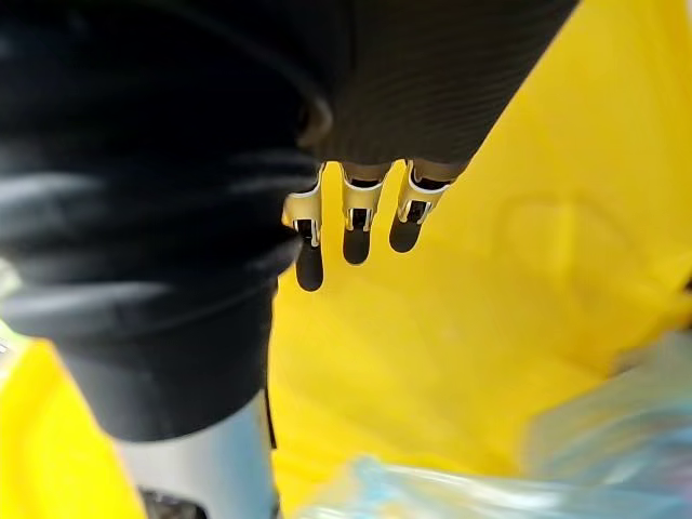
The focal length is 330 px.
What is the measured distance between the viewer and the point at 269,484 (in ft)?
0.264

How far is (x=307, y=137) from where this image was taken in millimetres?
63

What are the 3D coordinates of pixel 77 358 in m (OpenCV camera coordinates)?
(-0.044, 0.014, 0.056)

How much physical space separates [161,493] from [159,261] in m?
0.050

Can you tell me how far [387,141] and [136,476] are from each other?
0.090 metres

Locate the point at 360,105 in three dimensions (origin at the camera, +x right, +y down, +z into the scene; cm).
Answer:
(0.5, -3.4, 6.5)

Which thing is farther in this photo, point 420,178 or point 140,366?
point 420,178

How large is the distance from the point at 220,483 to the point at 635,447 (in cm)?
22.7

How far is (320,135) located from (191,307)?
42 millimetres

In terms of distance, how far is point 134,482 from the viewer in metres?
0.067

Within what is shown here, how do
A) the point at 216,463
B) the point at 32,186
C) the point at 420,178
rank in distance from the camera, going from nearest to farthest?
1. the point at 32,186
2. the point at 216,463
3. the point at 420,178

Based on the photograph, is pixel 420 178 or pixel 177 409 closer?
pixel 177 409

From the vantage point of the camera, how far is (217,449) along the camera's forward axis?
0.215 ft

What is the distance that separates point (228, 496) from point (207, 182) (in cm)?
6.5

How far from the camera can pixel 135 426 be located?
6.1 centimetres

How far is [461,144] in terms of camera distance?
0.261ft

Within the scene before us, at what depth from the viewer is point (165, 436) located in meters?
0.062

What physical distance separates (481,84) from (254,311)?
0.202 ft

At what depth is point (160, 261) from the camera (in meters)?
0.049

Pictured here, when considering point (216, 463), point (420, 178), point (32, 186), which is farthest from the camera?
point (420, 178)

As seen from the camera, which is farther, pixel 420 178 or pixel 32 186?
pixel 420 178

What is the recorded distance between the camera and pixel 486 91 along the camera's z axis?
0.211ft

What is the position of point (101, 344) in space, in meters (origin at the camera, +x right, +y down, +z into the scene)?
(-0.038, 0.011, 0.053)
